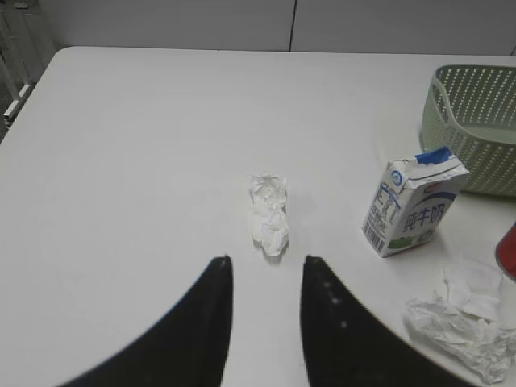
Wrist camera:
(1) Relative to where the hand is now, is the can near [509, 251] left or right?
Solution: Right.
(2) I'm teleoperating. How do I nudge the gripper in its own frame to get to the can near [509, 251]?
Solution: 0.234 m to the right, then 0.122 m down, then 0.231 m forward.
